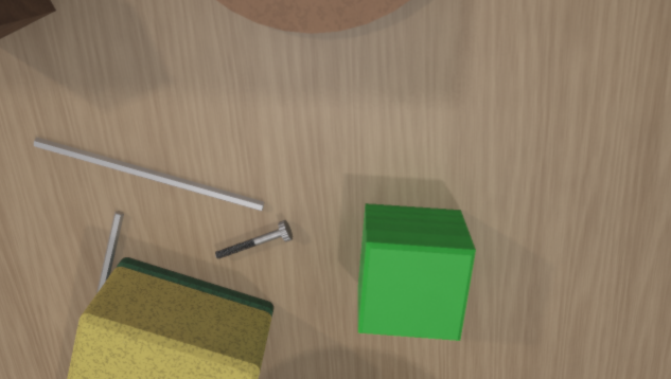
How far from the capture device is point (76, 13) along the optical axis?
0.626ft

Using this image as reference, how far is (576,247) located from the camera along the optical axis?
0.214 metres

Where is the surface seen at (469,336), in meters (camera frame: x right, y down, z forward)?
(0.048, 0.053, 0.229)

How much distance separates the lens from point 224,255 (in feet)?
0.704

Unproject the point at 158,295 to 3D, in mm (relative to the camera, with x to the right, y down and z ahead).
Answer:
(-58, 35, 206)

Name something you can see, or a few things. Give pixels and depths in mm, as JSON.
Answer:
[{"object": "block", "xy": [415, 272], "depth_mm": 184}, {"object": "bolt", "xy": [258, 240], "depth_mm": 212}, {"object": "sponge", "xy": [164, 368], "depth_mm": 190}]

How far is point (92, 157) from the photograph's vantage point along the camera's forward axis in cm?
20.5

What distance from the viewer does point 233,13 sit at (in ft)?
0.622

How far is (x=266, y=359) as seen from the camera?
0.235 m

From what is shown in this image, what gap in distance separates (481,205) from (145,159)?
0.111 m

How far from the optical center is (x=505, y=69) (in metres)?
0.194

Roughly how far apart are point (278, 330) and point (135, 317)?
0.057 meters

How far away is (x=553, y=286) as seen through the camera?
220 millimetres

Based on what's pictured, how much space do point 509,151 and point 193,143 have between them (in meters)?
0.100

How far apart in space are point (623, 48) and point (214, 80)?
122mm
